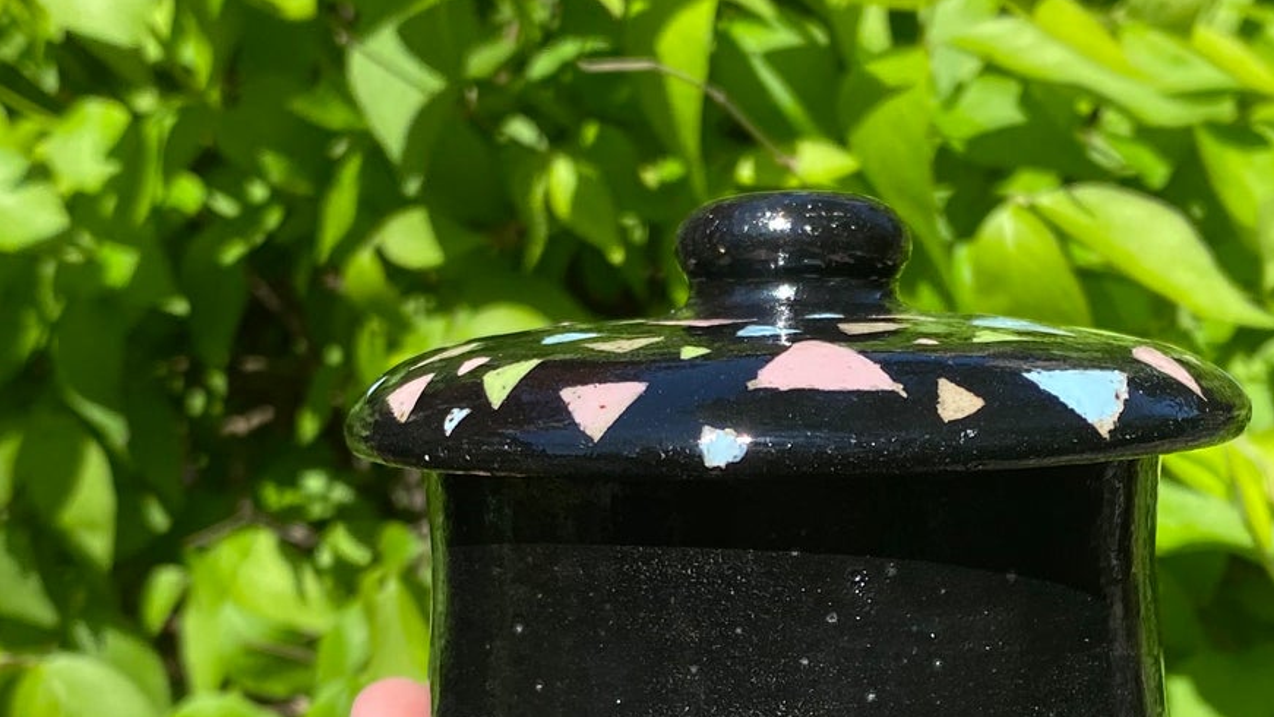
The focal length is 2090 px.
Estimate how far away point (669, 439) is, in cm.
25.7
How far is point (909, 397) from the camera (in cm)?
25.5
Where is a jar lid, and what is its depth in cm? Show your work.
Position in the image: (787, 378)
Edges: (364, 394), (1227, 378)
Size in the image = sqrt((1227 - 364)^2 + (394 - 378)^2) = 863 px
Actual size: about 11.0 cm
Depth = focal length * actual size / size in the image = 2090 * 11.0 / 863 = 26.6 cm
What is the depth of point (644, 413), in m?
0.258
